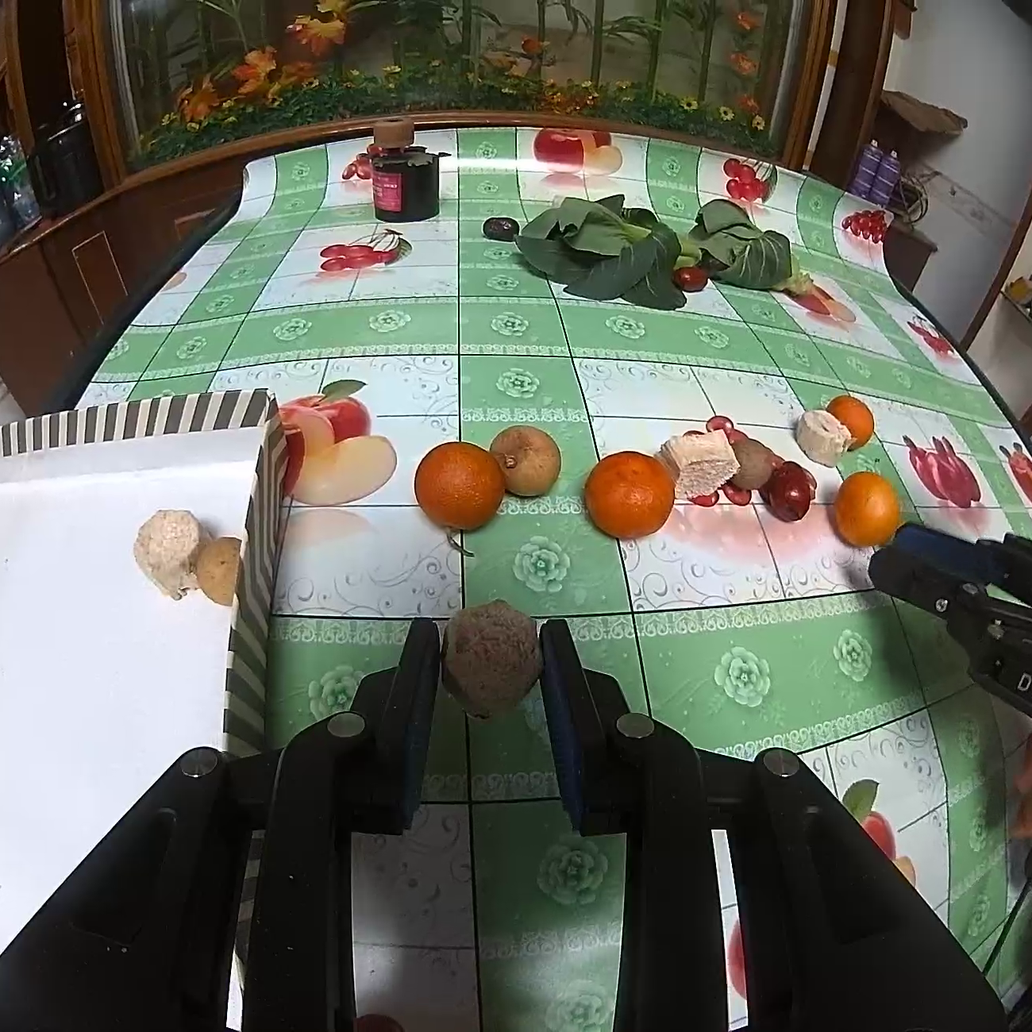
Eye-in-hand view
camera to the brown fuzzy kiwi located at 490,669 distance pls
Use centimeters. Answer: 10.6 centimeters
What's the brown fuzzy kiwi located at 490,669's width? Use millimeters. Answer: 23 millimeters
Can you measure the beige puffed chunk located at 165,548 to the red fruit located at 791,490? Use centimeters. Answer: 24.4 centimeters
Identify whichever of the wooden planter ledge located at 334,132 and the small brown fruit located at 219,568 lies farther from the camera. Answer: the wooden planter ledge
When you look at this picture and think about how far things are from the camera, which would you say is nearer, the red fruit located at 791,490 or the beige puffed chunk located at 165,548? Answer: the beige puffed chunk
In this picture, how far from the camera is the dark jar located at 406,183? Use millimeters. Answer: 324 millimeters
